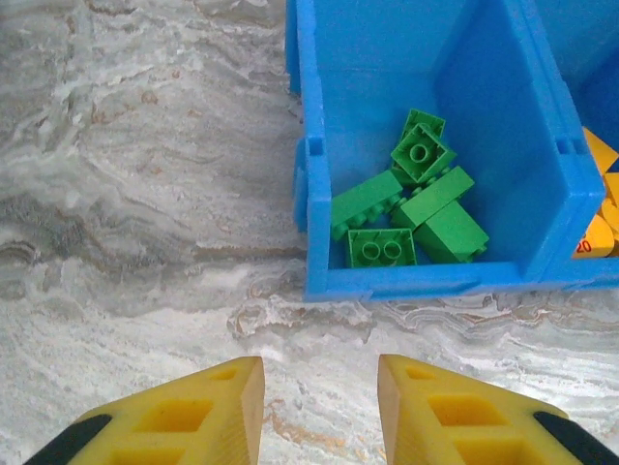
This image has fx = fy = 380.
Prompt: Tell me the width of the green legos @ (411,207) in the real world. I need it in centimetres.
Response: To fit around the green legos @ (411,207), the fingers should spread 1.9 cm.

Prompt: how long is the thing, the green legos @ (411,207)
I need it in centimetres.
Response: Judging from the image, the green legos @ (411,207) is about 6.8 cm long.

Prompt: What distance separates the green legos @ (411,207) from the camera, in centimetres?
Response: The green legos @ (411,207) lies at roughly 27.9 cm from the camera.

